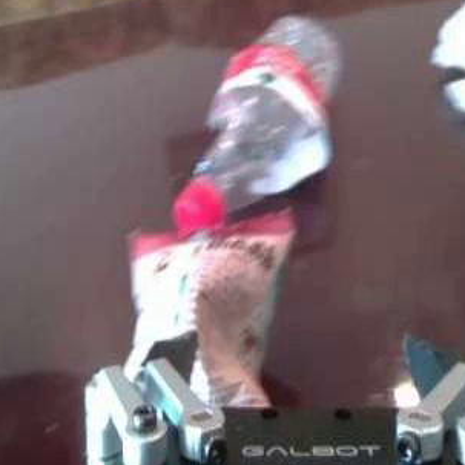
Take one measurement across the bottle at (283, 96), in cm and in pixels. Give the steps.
True span ≈ 16.6 cm
Opposite edges: (243, 207), (312, 20)
Span in the image = sqrt((312 - 243)^2 + (207 - 20)^2) = 199 px
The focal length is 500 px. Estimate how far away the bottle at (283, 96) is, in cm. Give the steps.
Depth = focal length * true span / span in the image = 500 * 16.6 / 199 = 41.7 cm
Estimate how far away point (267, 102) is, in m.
0.38
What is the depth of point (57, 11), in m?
1.13
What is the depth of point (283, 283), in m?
0.32
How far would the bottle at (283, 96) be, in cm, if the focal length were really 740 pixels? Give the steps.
Depth = focal length * true span / span in the image = 740 * 16.6 / 199 = 61.7 cm
